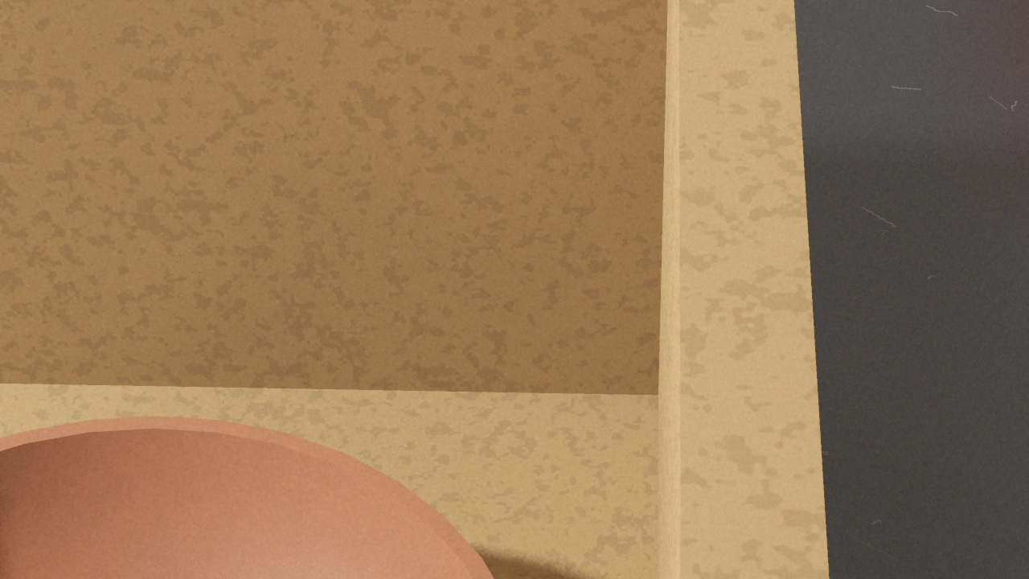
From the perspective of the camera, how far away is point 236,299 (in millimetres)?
486

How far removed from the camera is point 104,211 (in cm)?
47.4

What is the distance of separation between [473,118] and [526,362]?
0.058 metres

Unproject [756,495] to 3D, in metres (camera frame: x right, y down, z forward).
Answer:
(0.023, 0.019, 0.244)

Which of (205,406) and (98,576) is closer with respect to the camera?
(98,576)

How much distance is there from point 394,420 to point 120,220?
6.4 centimetres

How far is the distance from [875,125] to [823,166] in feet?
0.062

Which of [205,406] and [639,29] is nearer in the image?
[639,29]

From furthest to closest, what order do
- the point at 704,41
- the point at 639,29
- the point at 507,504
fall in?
1. the point at 507,504
2. the point at 639,29
3. the point at 704,41

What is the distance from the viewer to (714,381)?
0.256 meters

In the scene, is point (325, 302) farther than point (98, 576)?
Yes

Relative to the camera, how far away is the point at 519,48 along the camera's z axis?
0.446m

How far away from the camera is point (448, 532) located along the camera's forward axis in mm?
419

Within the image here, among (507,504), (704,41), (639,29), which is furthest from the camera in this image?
(507,504)

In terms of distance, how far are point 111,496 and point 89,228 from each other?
0.059 m

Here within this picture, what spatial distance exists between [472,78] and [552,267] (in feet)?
0.147

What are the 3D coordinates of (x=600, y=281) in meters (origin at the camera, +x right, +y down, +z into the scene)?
(0.016, -0.002, 0.479)

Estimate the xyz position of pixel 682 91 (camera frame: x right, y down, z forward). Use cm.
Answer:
(1.9, -2.2, 29.2)

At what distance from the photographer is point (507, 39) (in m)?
0.444

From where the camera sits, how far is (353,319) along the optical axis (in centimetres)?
48.8

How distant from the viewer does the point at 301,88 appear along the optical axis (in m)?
0.453

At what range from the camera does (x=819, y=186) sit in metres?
0.549
